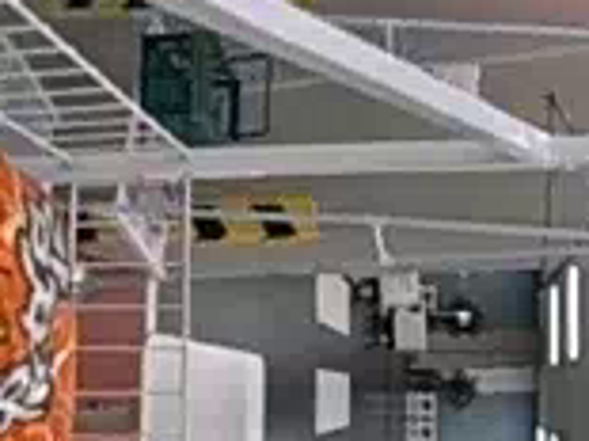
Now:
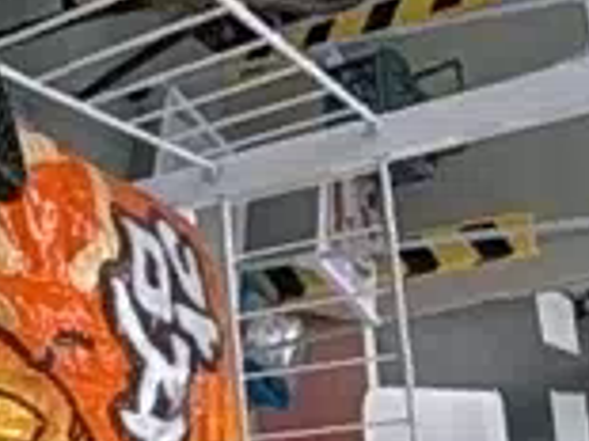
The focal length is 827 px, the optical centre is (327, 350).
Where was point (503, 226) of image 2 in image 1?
[290, 210]
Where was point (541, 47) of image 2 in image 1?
hidden
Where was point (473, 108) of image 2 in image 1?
[246, 157]
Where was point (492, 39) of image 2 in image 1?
hidden
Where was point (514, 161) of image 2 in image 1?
hidden
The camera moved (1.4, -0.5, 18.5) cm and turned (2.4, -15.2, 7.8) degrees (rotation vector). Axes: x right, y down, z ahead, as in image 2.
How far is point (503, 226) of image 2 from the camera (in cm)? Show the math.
In image 1: (290, 210)
Lens distortion: small
With the camera's turn undone = (290, 210) rotated by (-2.4, 15.2, -7.8) degrees = (494, 234)
Disparity in x = 494 - 503 = -9 px, too small to triangulate
Depth ≈ 189.0 cm
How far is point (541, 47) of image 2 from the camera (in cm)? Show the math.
In image 1: hidden, so can't triangulate
Depth ≈ 190.8 cm
